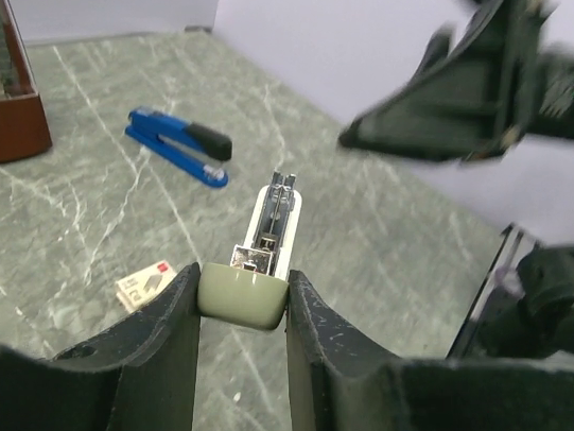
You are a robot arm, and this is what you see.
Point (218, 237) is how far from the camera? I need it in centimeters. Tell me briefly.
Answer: Point (218, 237) sits 46.7 centimeters from the camera.
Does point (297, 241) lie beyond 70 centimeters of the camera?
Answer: No
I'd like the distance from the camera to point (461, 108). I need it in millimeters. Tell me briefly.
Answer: From the viewpoint of this photo, point (461, 108) is 252 millimeters away.
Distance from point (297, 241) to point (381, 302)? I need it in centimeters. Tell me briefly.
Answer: The distance separating point (381, 302) and point (297, 241) is roughly 12.0 centimeters.
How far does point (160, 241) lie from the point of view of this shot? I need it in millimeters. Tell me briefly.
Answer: The camera sees point (160, 241) at a depth of 433 millimeters.
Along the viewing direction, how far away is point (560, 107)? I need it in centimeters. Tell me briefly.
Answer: Seen from the camera, point (560, 107) lies at a depth of 27.0 centimeters.
